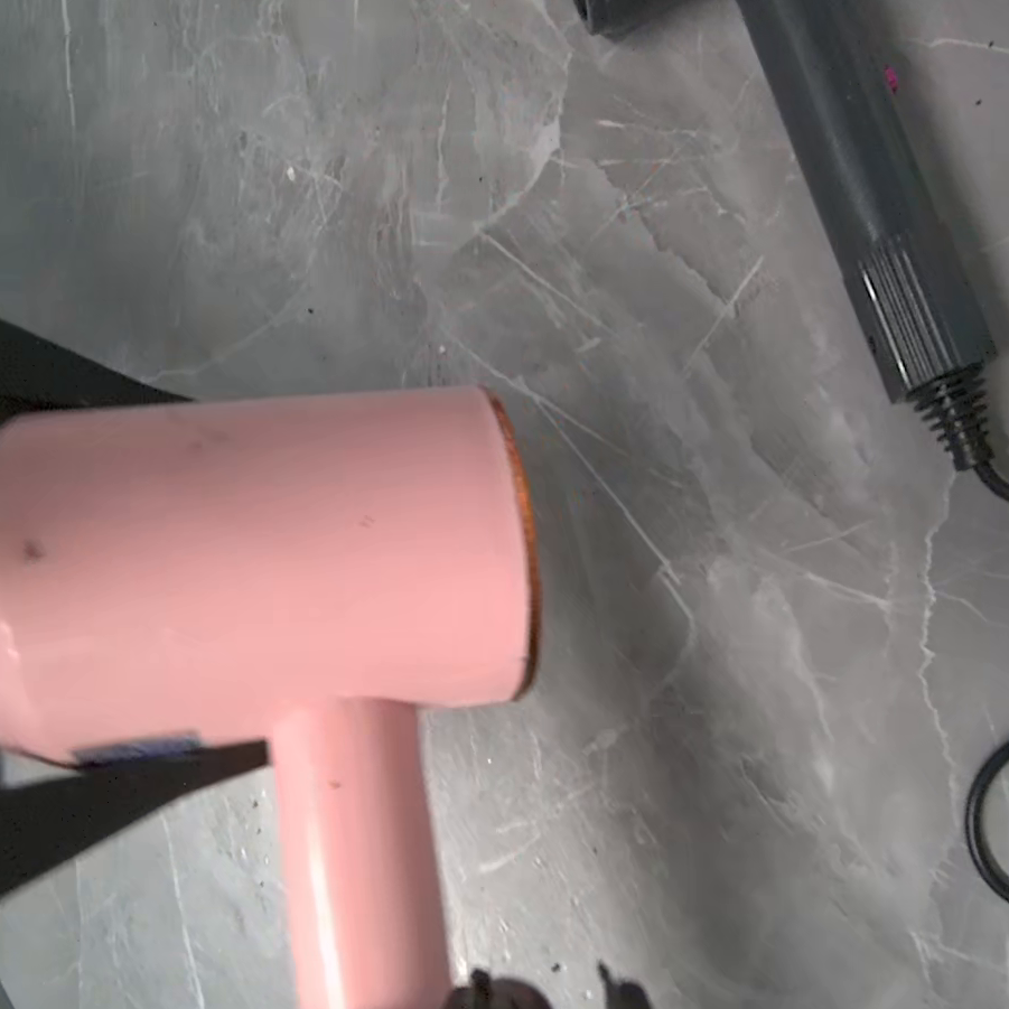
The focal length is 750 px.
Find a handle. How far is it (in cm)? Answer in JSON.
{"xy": [357, 844], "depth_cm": 16.3}
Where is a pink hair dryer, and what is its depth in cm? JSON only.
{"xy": [223, 573], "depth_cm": 15.0}
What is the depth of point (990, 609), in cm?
25.9
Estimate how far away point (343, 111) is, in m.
0.335
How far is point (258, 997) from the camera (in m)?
0.299
